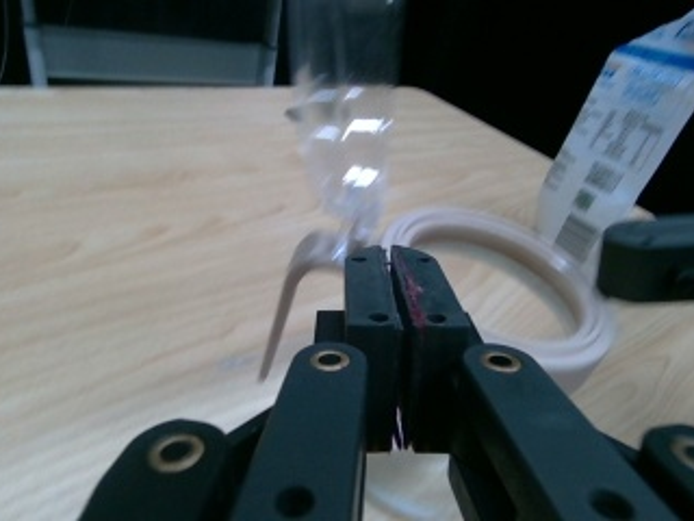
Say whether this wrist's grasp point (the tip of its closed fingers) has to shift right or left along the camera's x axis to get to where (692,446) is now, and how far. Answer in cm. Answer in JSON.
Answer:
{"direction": "right", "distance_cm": 3.1}

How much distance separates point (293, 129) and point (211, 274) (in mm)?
238

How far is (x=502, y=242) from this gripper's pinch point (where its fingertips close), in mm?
84

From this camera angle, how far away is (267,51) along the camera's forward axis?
5.448ft

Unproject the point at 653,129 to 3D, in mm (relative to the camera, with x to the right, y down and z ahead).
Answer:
(183, -78, 282)

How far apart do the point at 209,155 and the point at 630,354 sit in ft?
1.084

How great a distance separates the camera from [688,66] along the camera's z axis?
0.265m

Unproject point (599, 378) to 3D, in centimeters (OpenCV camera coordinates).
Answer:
(14.3, 6.7, 26.7)

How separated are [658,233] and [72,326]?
0.235m

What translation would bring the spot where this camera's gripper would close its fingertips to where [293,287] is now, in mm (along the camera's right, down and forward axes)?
(-26, 2, 47)

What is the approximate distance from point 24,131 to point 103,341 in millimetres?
224

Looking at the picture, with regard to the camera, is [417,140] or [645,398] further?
[417,140]

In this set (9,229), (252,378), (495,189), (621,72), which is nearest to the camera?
(252,378)

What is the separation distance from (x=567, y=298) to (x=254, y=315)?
15.0cm

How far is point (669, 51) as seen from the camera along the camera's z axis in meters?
0.279

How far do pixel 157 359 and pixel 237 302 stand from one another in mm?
53

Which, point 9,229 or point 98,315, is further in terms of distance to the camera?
point 9,229

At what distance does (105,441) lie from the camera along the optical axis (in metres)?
0.175

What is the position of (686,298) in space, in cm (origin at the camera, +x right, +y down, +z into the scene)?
(10.4, 1.2, 14.5)

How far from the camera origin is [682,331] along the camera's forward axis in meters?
0.326

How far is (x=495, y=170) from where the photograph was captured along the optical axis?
490mm

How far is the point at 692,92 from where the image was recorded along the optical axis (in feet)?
0.858

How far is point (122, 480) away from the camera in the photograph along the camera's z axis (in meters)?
0.051

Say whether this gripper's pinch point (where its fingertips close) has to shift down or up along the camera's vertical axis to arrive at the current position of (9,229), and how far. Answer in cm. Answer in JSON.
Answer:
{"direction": "up", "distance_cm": 2.5}

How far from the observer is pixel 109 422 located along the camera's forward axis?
0.595 ft

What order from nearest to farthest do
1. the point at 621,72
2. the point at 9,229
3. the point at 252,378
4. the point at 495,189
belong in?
the point at 252,378 < the point at 9,229 < the point at 621,72 < the point at 495,189

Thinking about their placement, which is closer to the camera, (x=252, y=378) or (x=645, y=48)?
(x=252, y=378)
